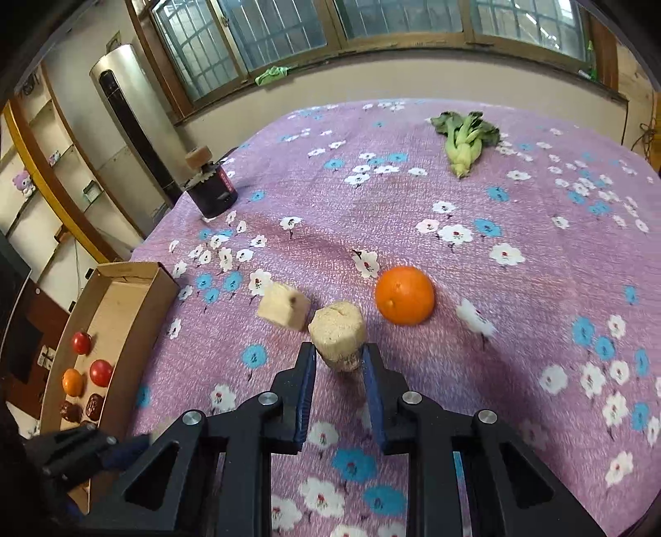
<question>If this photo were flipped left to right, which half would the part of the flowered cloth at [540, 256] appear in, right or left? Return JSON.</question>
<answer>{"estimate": "left"}</answer>
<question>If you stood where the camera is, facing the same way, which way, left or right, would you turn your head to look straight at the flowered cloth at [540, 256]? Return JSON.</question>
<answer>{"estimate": "right"}</answer>
